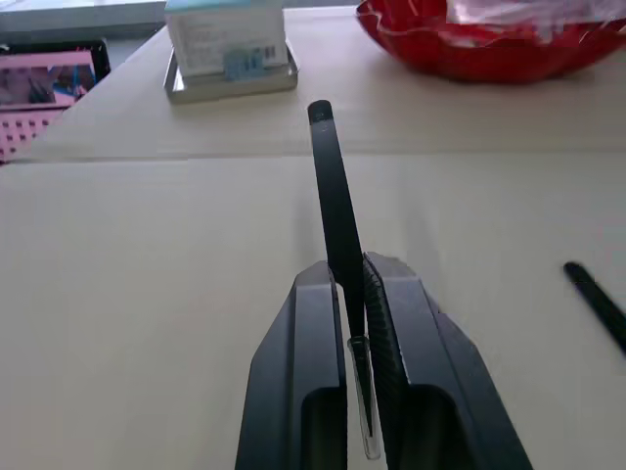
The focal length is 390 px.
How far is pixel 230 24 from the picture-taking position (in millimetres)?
295

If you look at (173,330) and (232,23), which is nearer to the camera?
(173,330)

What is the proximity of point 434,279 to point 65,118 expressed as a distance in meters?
0.311

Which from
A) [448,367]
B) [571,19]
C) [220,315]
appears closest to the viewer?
[448,367]

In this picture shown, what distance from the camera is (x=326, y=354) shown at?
6.3 cm

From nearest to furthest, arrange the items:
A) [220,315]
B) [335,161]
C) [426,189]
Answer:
[335,161]
[220,315]
[426,189]

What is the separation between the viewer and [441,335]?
66mm

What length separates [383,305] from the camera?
7.2 cm

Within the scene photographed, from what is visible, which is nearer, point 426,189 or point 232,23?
point 426,189

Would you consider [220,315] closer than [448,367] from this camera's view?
No

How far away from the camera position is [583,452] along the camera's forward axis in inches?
4.25

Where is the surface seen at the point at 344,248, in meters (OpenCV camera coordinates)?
(0.008, 0.004, 0.099)

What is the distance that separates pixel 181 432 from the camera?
0.384 feet

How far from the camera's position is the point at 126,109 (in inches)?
12.36

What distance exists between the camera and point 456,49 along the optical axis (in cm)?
27.3

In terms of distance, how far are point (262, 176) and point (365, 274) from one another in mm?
146

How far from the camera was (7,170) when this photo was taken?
24.5cm

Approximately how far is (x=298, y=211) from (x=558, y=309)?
4.72 inches

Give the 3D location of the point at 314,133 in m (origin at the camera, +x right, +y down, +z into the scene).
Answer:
(0.000, -0.033, 0.127)

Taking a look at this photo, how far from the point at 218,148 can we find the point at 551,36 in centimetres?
25.3

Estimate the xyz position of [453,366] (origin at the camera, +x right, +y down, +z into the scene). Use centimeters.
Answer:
(2.3, 2.1, 6.2)

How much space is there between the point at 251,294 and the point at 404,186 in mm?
102

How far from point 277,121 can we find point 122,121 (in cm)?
12.3
